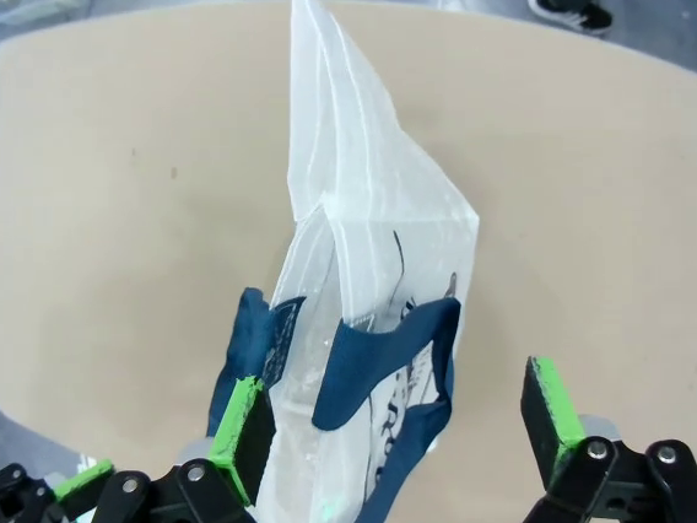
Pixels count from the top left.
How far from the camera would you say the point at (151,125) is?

The camera is 0.436 metres from the point at (151,125).

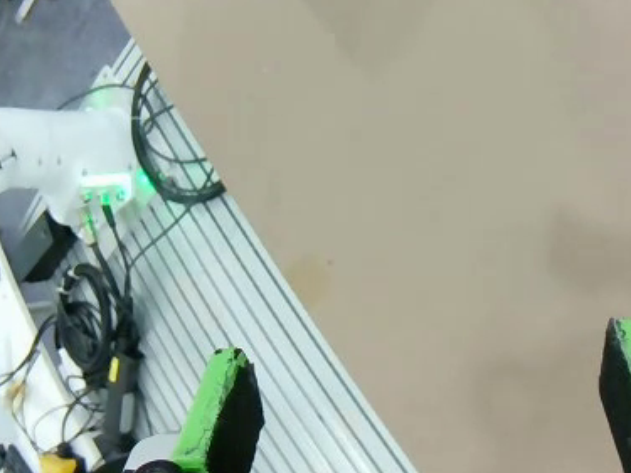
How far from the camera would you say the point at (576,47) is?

The camera is 0.358 metres from the point at (576,47).

